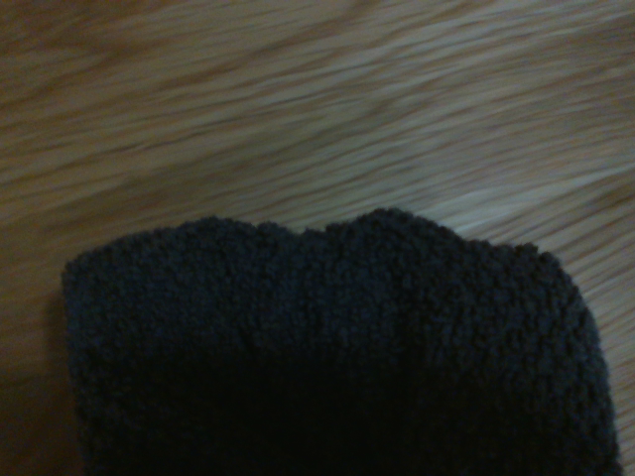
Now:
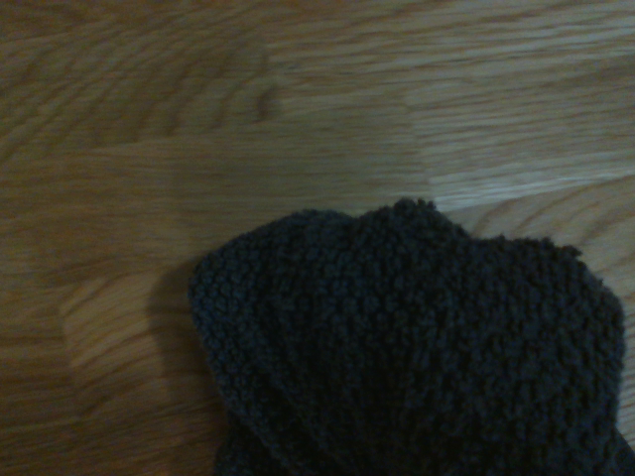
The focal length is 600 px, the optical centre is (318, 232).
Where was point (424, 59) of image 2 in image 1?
[55, 155]
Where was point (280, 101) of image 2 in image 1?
out of view
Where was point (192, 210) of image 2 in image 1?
out of view
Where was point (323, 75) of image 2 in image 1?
out of view
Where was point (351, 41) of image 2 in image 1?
out of view
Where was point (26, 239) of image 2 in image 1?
out of view
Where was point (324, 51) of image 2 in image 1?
out of view
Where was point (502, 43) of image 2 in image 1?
[161, 119]
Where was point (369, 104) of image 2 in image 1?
out of view
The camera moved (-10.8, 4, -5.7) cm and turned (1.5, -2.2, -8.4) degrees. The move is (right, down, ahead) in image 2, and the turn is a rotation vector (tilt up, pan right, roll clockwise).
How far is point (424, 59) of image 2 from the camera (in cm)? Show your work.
In image 1: (55, 155)
Lens distortion: small
Without the rotation = (55, 155) rotated by (-1.5, 2.2, 8.4) degrees = (95, 137)
Shift in x = 95 - 424 = -329 px
Pixels from centre = 95 - 318 = -223 px
Depth = (focal length · move right - pixels from centre · move ahead) / shift = (600 · (-10.8) - (-223) · (-5.7)) / (-329) = (-6480 - 1271.1) / (-329) = -7751.1 / (-329) = 23.6 cm
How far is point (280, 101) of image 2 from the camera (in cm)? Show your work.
In image 1: out of view, so can't triangulate
Estimated depth ≈ 23.4 cm
